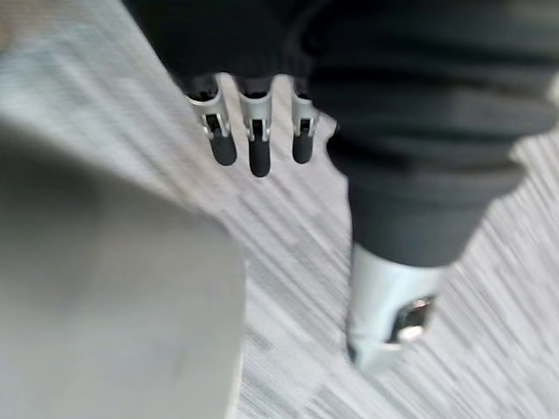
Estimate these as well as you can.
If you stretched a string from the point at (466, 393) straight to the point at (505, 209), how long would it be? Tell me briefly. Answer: 26.0 inches or so.
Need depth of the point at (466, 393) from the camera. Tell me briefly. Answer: Around 33.0 inches.
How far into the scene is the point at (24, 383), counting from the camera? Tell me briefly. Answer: Depth: 3.9 inches.
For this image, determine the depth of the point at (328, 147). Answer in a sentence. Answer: The depth is 2.6 inches.
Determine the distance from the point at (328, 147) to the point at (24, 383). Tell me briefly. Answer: 5.6 inches
